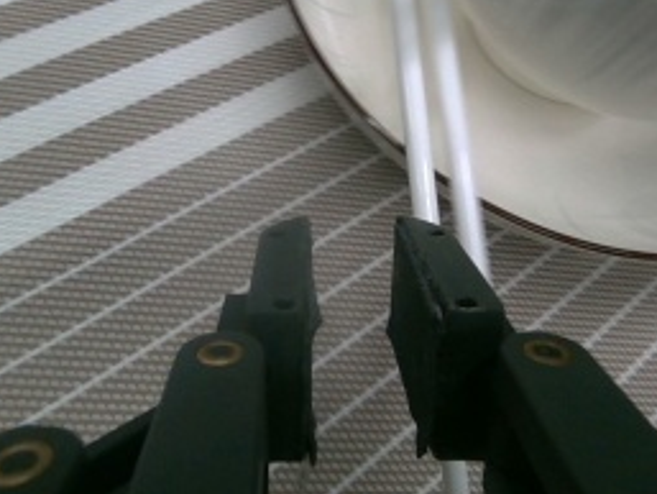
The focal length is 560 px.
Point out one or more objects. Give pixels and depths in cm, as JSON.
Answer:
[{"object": "white plate", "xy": [576, 185], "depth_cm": 16.7}]

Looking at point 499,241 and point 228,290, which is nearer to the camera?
point 228,290

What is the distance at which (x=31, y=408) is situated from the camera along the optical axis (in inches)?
4.65

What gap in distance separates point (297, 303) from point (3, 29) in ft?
0.424

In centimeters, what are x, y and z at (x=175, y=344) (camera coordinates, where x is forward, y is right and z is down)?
(13.0, -3.7, 2.3)

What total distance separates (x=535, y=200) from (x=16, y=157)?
0.140 m

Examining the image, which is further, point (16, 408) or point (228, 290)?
point (228, 290)

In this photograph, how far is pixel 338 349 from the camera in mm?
140

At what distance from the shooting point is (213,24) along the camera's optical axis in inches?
6.46

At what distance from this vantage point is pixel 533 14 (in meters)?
0.123

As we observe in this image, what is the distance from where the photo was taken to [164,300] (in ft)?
0.437

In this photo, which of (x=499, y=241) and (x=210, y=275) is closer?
(x=210, y=275)

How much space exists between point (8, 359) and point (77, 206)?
0.039m

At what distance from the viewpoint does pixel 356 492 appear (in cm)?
13.0

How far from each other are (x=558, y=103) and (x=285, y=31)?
89 millimetres

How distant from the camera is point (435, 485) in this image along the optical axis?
0.135m

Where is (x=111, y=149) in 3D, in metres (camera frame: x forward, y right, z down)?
(0.143, -0.057, -0.026)

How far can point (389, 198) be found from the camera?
159mm
